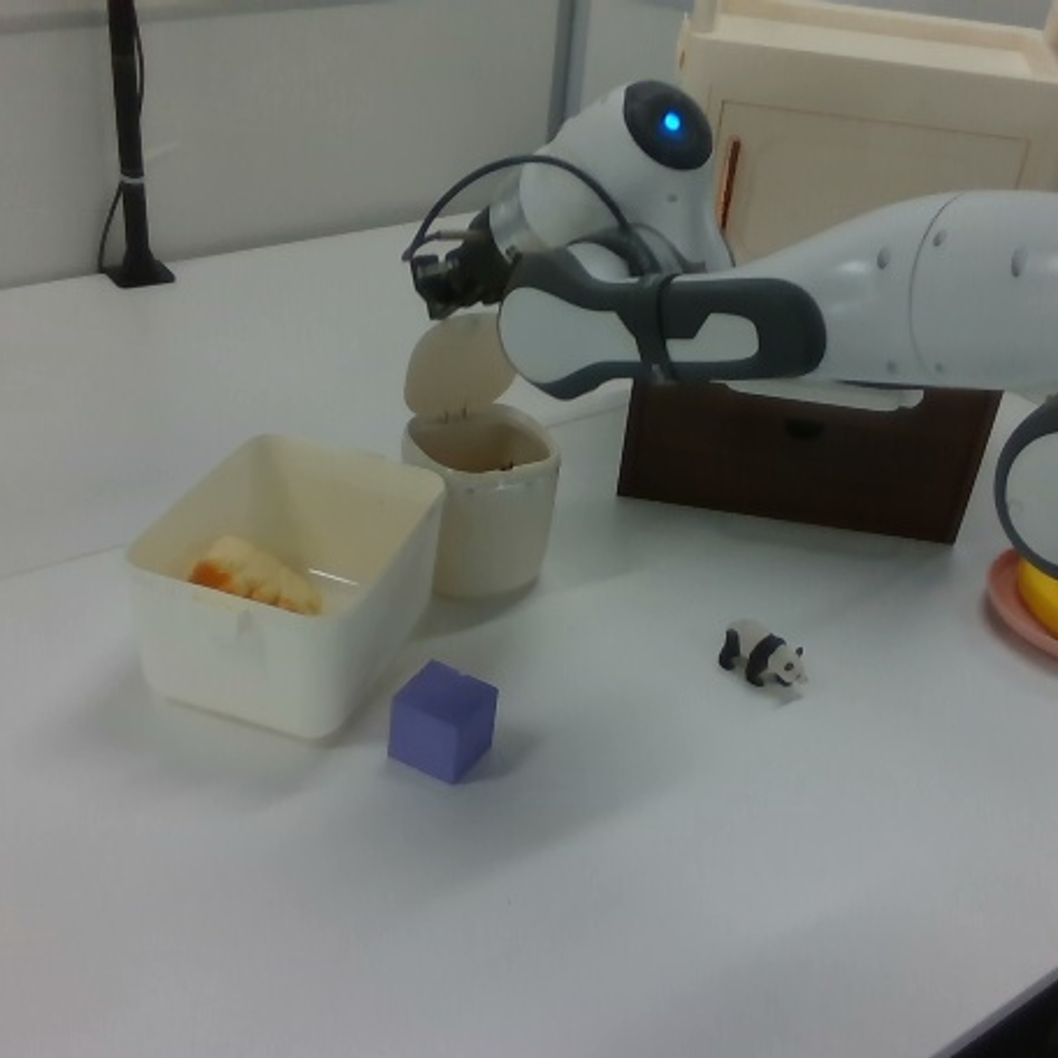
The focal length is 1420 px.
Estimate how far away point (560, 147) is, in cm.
97.6
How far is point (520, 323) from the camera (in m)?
0.930
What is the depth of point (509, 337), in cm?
94.4
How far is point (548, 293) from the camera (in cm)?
91.4
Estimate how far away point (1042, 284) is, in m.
0.715
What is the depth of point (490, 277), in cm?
110.4
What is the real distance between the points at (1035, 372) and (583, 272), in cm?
30.0
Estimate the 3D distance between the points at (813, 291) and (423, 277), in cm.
42.1
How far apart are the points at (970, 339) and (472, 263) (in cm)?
46.7
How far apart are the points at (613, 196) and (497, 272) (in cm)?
16.4
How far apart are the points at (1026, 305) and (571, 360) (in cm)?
30.0
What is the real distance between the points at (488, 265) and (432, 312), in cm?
14.8
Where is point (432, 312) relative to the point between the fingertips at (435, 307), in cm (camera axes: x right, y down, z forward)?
-0.1, 0.6, -1.0
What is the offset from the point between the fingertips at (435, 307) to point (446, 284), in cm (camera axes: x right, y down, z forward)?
1.3, -1.1, -5.1
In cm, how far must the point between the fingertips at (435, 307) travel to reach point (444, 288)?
5.6
